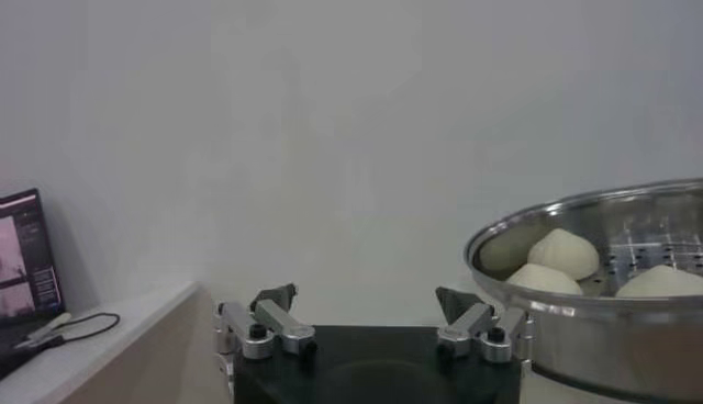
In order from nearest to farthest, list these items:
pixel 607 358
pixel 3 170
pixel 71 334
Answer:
pixel 607 358, pixel 71 334, pixel 3 170

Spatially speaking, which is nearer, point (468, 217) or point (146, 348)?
point (468, 217)

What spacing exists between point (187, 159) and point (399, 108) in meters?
0.41

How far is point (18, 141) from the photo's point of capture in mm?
722

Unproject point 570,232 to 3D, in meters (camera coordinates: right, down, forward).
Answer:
(0.269, 0.036, 0.444)

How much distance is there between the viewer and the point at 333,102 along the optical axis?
64.7 cm

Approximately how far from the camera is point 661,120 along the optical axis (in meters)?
0.59

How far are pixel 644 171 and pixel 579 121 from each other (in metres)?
0.14

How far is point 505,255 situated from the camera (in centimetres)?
43.8

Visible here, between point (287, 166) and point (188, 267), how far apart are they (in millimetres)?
291

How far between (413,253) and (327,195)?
0.19m

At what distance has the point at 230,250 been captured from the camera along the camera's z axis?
0.71 meters

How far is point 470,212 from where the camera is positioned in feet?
2.13

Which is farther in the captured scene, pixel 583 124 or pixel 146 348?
pixel 146 348

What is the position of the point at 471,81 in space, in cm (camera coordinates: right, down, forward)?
(20.3, -20.8, 61.6)

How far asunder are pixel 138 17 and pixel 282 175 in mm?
396

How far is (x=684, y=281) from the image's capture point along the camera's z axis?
0.27 m

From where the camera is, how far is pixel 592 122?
604mm

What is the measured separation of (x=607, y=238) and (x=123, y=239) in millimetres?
830

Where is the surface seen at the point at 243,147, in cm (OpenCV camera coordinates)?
(-20.6, -10.4, 67.7)

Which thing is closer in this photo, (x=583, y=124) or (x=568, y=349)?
(x=568, y=349)

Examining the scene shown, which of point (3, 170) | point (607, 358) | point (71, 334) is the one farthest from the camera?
point (3, 170)

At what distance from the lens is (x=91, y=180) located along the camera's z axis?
2.354ft
